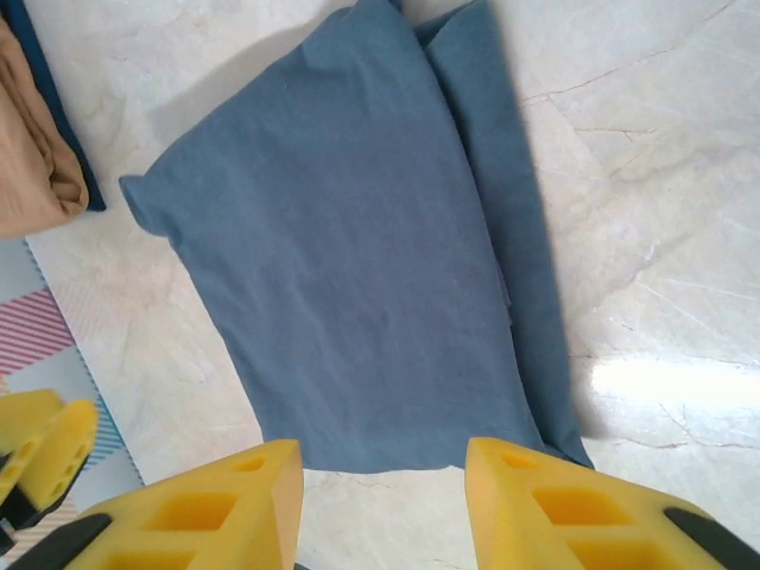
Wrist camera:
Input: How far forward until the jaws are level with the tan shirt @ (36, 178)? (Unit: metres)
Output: 0.302
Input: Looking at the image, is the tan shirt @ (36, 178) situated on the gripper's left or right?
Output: left
